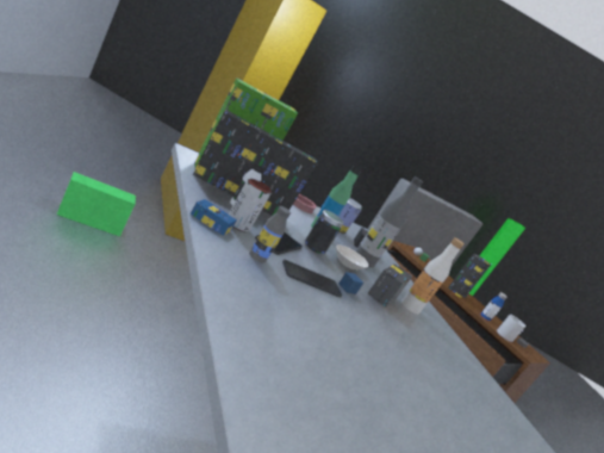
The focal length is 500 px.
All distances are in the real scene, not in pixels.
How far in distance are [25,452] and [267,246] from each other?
92.6 centimetres

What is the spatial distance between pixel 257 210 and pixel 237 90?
39.5cm

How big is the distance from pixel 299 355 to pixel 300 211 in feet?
2.809

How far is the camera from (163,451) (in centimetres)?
158.9

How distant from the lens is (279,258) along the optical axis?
47.92 inches

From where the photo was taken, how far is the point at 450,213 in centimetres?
279.0

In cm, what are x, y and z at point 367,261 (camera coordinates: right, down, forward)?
(20.1, 10.8, 153.4)

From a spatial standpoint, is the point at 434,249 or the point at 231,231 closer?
the point at 231,231

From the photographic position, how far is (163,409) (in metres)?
1.744

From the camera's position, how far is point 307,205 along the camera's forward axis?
1699mm

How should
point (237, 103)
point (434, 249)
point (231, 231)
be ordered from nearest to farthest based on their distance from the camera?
point (231, 231)
point (237, 103)
point (434, 249)

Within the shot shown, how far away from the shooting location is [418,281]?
1.384 meters

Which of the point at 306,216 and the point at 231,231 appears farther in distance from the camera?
the point at 306,216

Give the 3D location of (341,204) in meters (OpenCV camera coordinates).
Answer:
(0.122, -0.068, 1.548)

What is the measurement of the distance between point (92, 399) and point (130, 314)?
21.14 inches

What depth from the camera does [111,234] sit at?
2.607m

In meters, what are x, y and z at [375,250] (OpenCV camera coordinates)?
(0.225, 0.074, 1.522)

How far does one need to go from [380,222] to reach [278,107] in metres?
0.455

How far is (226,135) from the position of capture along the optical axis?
4.532ft

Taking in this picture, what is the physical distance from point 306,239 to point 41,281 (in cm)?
123.3

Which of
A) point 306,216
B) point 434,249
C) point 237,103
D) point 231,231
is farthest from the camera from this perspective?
point 434,249

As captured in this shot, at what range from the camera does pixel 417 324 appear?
1.325 meters
